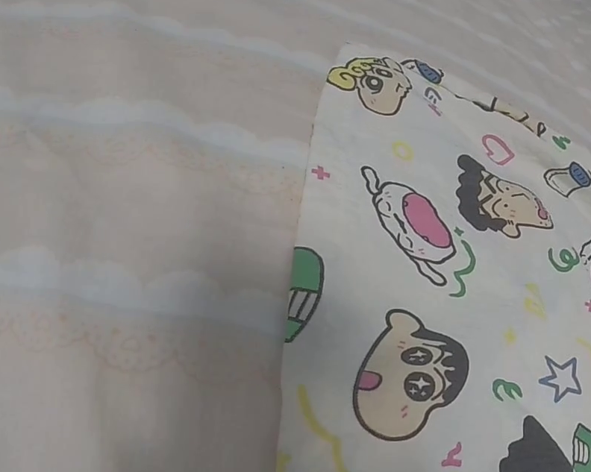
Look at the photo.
Figure out whether point column 170, row 102 or point column 466, row 439 is nearer the camera.
point column 466, row 439
Need depth of point column 220, row 154 from the camera. No need to be exact.
about 0.17 m
For this image, is the camera closer to point column 234, row 21 or not, when compared with point column 374, row 433?
no
what is distance between point column 170, row 102 and point column 250, row 30
No need to be exact.
about 0.08 m
What is the depth value of point column 250, row 30? No need to be exact.
about 0.22 m
